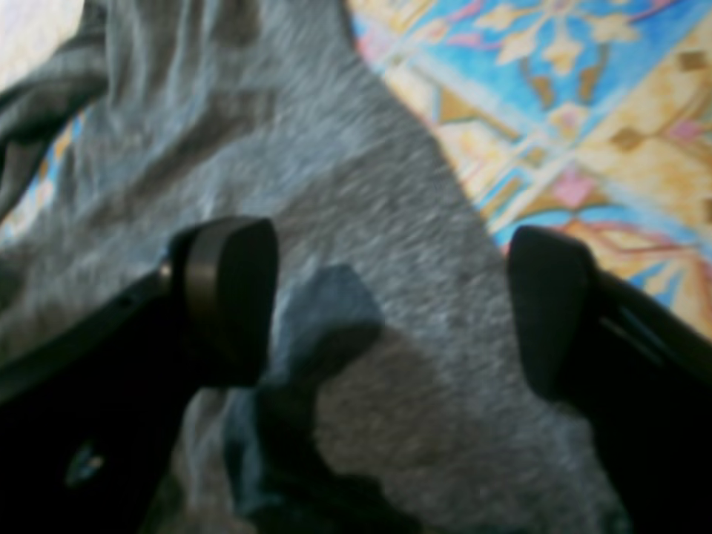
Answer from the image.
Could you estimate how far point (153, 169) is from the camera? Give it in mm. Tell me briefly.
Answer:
162 mm, roughly.
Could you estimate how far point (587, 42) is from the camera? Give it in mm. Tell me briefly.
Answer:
135 mm, roughly.
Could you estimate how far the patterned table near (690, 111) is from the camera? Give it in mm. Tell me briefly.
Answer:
115 mm, roughly.
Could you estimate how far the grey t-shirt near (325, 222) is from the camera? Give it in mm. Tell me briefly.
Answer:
149 mm, roughly.
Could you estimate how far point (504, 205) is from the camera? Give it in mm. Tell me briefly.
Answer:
127 mm, roughly.
